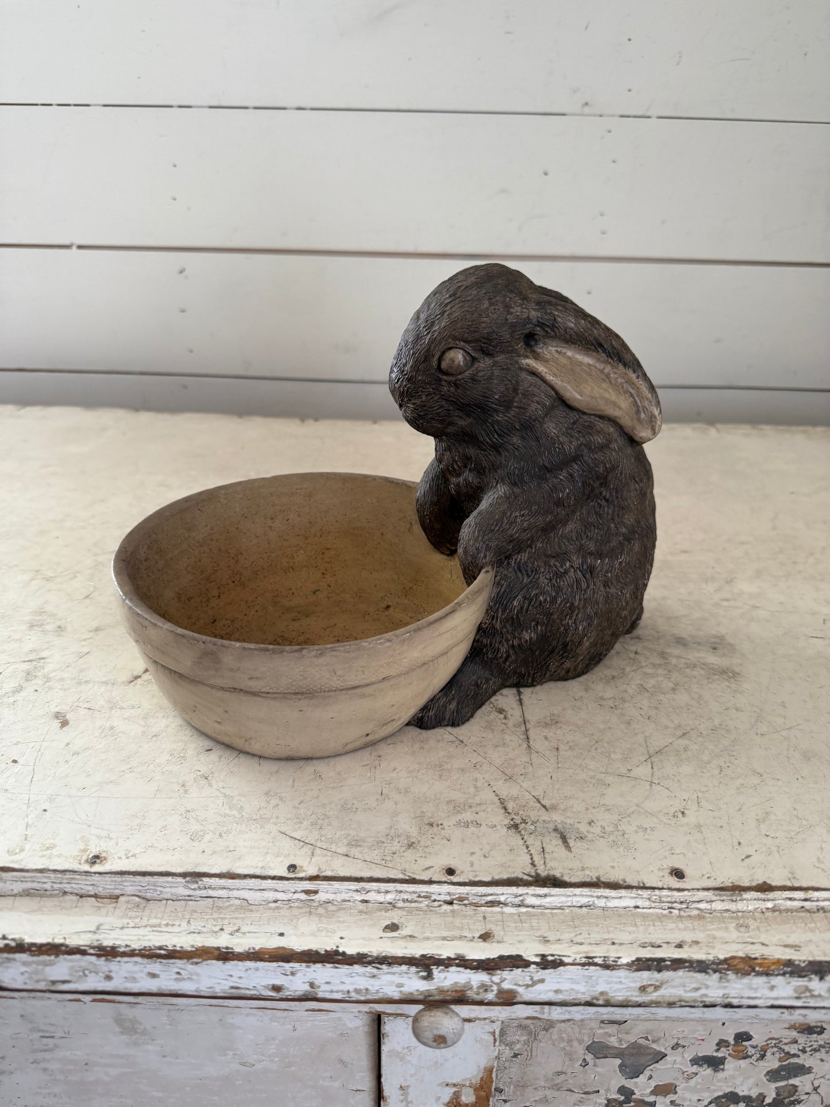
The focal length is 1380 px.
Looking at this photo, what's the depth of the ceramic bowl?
Maybe 86.6 centimetres.
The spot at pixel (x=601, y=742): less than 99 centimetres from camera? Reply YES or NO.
YES
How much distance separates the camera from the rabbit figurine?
Estimated at 74.8 centimetres.
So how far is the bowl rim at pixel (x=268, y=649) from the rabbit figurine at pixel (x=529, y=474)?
Close to 18.1 centimetres.
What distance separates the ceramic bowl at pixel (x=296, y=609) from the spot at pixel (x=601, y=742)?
It comes to 21.6 centimetres.
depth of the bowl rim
About 66.5 centimetres from the camera.
